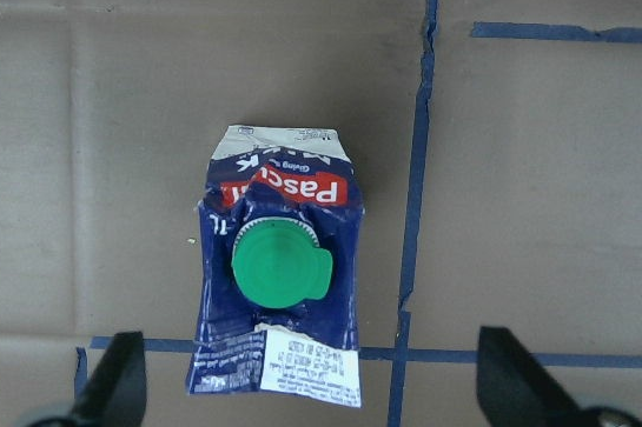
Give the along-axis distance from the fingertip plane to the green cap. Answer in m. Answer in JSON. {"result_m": 0.034}
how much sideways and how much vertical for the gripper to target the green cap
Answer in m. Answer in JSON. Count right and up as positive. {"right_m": -0.007, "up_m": 0.012}
